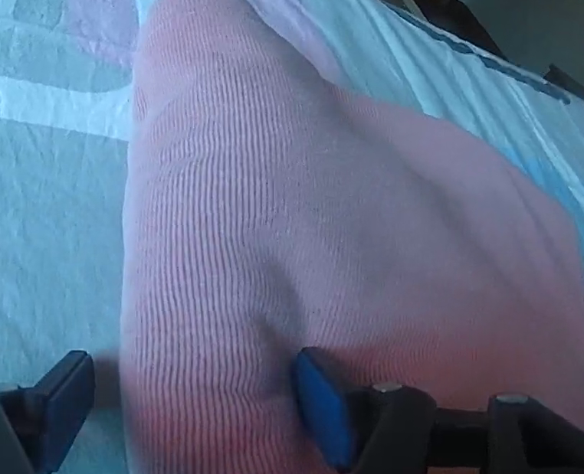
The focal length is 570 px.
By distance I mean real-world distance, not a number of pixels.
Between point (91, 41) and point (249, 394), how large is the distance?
0.178 m

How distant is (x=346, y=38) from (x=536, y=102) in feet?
0.754

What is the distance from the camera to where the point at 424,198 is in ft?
0.735

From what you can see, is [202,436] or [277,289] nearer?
[202,436]

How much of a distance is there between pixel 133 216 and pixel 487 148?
0.202 metres

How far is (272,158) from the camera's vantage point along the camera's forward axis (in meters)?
0.175

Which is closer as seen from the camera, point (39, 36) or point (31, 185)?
point (31, 185)

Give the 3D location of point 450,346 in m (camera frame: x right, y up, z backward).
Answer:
(0.053, -0.036, -0.183)

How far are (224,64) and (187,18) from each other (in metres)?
0.032

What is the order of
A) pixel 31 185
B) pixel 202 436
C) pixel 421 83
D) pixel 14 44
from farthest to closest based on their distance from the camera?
pixel 421 83, pixel 14 44, pixel 31 185, pixel 202 436

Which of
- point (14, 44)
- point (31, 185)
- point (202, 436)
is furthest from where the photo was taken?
point (14, 44)

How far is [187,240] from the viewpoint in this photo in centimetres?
15.0

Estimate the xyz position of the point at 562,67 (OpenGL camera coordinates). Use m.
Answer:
(1.484, 0.881, -2.731)

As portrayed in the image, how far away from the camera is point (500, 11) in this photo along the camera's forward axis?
3.137m

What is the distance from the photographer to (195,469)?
0.122 metres

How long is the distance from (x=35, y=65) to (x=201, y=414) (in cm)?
16.0

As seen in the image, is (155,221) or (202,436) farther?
(155,221)

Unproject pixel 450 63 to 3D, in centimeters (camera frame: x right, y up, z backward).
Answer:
(12.6, 13.2, -41.8)

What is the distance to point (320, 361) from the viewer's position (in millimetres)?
136

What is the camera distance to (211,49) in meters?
0.194

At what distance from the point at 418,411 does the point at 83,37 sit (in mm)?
215

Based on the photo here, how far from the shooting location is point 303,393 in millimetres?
134

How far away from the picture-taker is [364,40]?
0.365m
